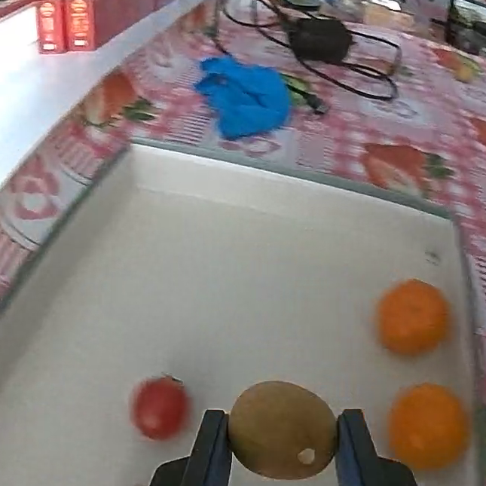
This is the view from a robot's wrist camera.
Q: Give me the width of the red fruit located at (x=160, y=405), please. I need it in inches.
A: approx. 1 in
Q: What depth would a depth sensor at the camera report for the white tray (inches)?
A: approx. 10 in
Q: For my lab report, what is the width of the brown kiwi located at (x=282, y=428) (inches)?
A: approx. 1 in
Q: I'm trying to tell which is farther from the camera, the brown kiwi located at (x=282, y=428) or the red fruit located at (x=160, y=405).
A: the red fruit
